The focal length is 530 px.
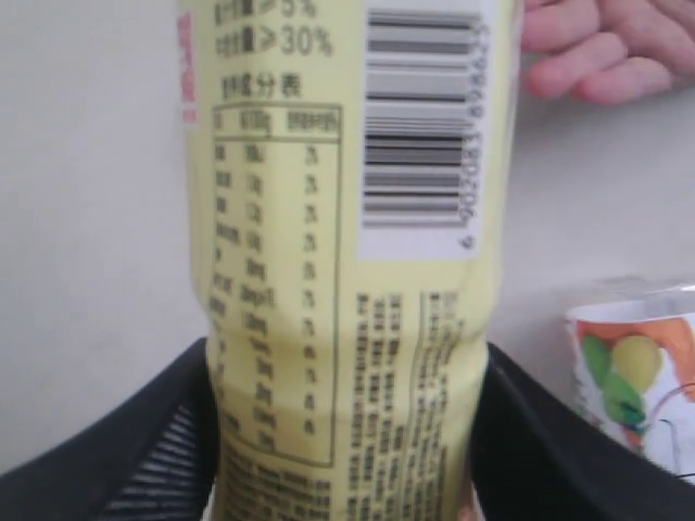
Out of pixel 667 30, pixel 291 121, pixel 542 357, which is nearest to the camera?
pixel 291 121

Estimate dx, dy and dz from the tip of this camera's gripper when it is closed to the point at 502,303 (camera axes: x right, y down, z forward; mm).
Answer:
(84, 5, 175)

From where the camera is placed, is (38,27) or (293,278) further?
(38,27)

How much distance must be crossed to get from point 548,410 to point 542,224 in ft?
0.751

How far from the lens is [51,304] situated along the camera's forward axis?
31.2 cm

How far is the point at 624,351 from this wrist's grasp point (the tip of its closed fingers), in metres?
0.172

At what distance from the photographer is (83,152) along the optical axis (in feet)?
1.034

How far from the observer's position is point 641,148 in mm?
292

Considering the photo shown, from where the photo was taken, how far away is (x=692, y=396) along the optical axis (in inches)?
8.99

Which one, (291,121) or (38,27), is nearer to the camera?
(291,121)

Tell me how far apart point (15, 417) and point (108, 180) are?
0.146 m

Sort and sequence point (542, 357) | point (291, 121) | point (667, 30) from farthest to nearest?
point (542, 357) → point (667, 30) → point (291, 121)

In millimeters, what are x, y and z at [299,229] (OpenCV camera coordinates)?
(-6, -1, 70)

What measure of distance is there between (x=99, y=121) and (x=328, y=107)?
0.290 metres

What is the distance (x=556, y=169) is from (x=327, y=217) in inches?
10.10

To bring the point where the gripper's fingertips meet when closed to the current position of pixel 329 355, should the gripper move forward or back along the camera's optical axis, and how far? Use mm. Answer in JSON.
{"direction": "back", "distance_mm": 47}

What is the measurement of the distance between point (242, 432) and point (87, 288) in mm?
264

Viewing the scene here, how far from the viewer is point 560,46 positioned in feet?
0.703

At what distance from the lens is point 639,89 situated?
0.708ft

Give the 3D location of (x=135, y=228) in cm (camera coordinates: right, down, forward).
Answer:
(-12.2, -0.5, 31.1)

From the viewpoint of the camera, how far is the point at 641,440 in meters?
0.236

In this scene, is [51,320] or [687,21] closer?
[687,21]

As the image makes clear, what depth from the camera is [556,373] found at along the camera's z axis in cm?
29.0

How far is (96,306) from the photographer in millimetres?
311

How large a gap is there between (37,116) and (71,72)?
1.29 inches

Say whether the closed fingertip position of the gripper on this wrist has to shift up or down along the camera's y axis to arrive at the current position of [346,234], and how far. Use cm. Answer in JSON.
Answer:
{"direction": "up", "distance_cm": 3.2}

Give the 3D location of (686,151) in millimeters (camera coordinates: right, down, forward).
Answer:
(184, -46, 291)
